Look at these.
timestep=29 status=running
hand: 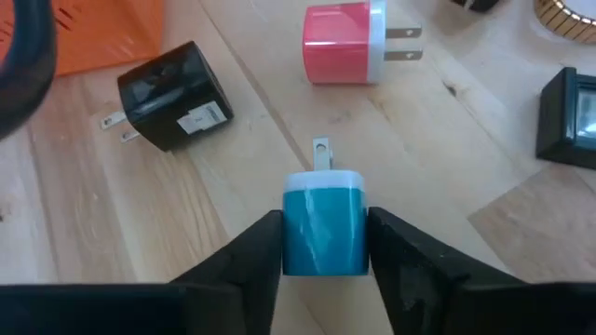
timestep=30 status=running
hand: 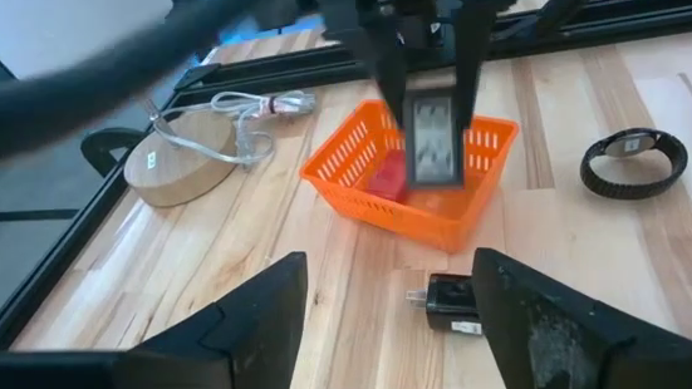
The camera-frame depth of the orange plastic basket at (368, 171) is 41.2cm.
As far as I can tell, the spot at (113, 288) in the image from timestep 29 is 3.5cm from the camera.
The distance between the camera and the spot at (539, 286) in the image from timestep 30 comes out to 8.0cm.
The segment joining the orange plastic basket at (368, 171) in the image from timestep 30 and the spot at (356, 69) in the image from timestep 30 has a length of 18.7cm.
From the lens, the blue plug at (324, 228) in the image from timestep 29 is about 9.5cm away.
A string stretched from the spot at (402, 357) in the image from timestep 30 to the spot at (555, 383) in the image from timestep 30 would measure 21.9cm.
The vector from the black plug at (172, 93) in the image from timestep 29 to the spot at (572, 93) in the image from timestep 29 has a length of 15.7cm.
